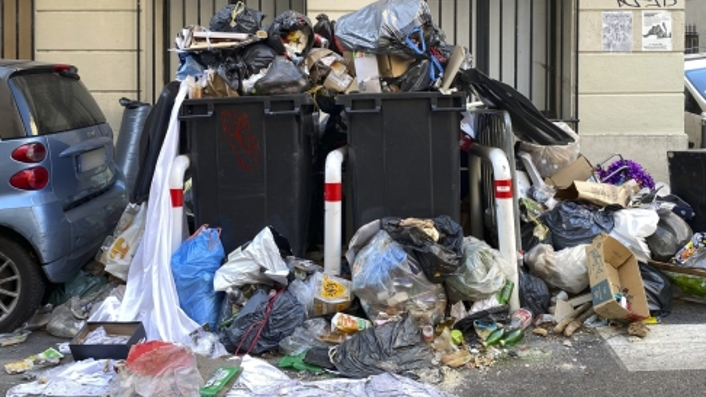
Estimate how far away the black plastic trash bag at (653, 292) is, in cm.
618.8
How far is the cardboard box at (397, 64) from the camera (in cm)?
644.1
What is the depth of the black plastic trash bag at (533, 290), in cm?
610.0
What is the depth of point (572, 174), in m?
7.738
